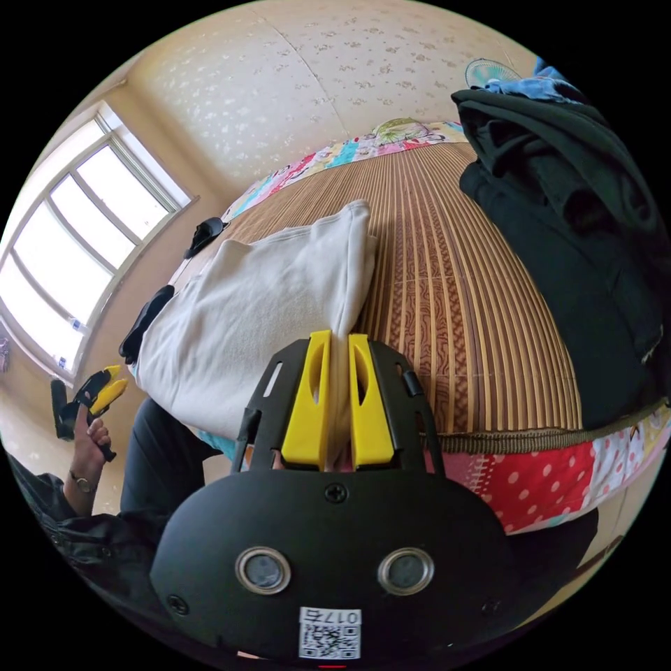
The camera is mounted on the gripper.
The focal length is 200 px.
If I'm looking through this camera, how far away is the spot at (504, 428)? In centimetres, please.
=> 8.5cm
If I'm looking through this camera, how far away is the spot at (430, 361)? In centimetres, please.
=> 12.7cm
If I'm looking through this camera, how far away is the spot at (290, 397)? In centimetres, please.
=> 7.9cm
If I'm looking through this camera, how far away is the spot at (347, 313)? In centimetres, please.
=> 15.0cm
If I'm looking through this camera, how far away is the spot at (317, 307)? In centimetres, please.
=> 16.7cm
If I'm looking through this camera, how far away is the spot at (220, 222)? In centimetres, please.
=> 74.5cm
